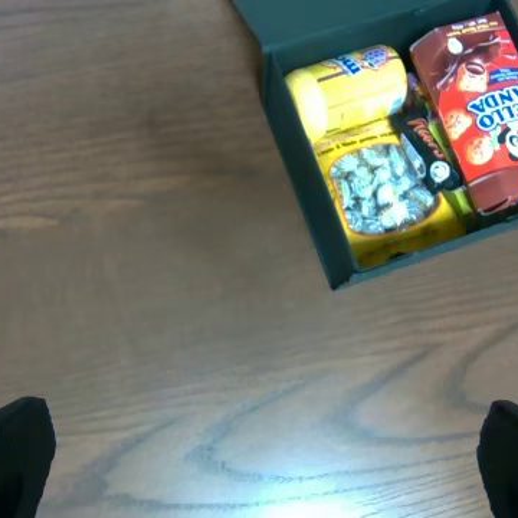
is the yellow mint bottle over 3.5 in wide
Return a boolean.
false
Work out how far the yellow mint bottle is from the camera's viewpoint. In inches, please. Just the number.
13.9
